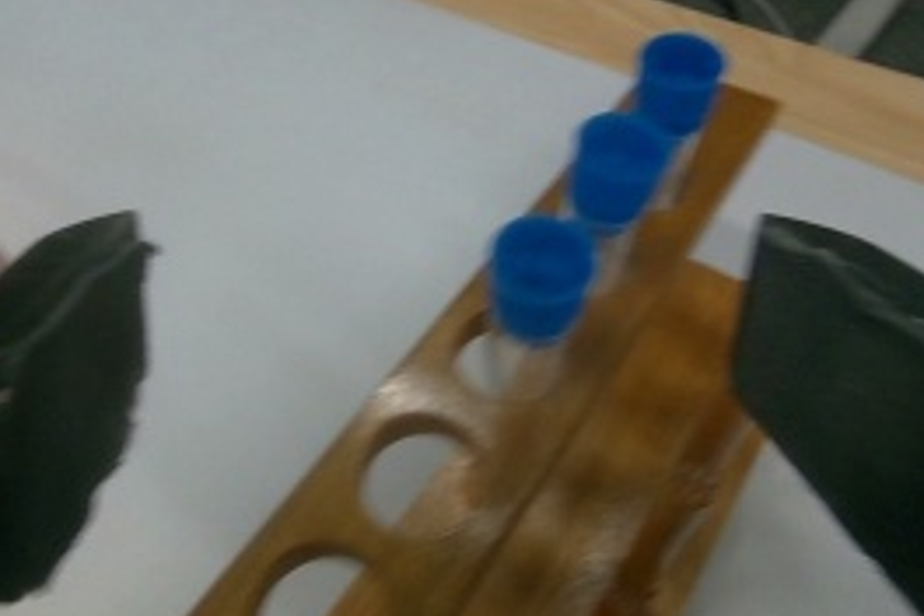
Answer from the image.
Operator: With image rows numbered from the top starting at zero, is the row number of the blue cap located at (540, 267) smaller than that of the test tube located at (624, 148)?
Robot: No
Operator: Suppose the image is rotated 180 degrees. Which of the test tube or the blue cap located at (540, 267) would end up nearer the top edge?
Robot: The blue cap
